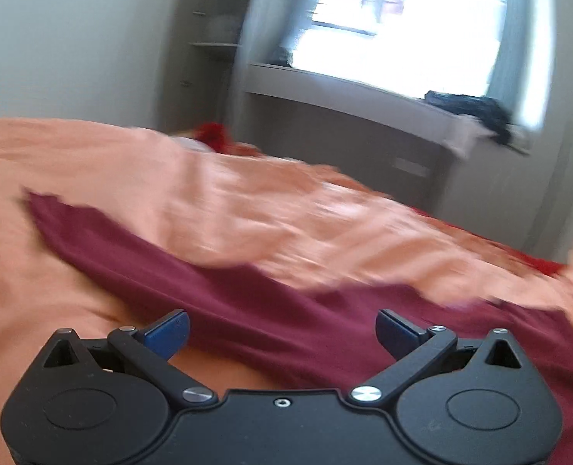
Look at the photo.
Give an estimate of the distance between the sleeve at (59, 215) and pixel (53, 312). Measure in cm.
19.5 centimeters or so.
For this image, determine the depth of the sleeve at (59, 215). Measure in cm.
The sleeve at (59, 215) sits about 31.0 centimeters away.
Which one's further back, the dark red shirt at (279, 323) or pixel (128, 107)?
Pixel (128, 107), by depth.
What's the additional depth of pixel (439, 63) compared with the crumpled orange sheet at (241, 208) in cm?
About 120.7 centimeters further away.
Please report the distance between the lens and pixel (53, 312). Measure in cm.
Pixel (53, 312) sits about 18.0 centimeters away.
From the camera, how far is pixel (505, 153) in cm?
About 133.8 centimeters from the camera.
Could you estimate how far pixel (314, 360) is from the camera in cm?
Depth: 22.5 centimeters.
